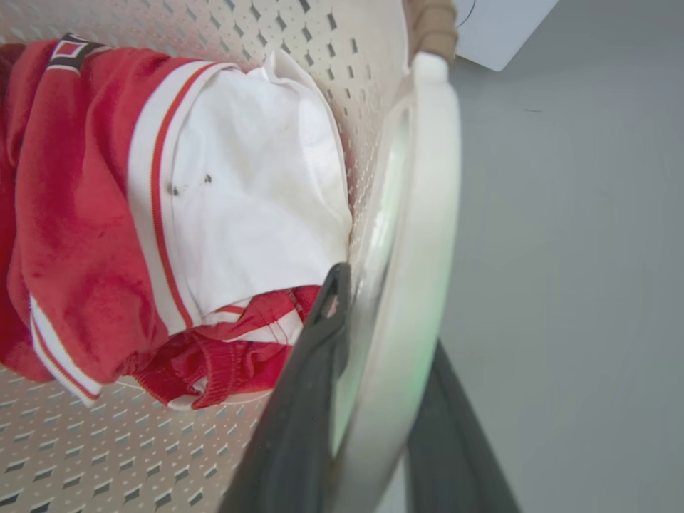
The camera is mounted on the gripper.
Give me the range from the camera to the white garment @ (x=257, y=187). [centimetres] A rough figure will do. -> Around 16 centimetres
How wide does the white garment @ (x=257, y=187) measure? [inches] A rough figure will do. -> Around 3 inches
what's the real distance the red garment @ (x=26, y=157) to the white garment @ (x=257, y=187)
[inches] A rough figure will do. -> Around 4 inches
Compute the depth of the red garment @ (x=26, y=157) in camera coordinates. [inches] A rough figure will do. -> Around 5 inches
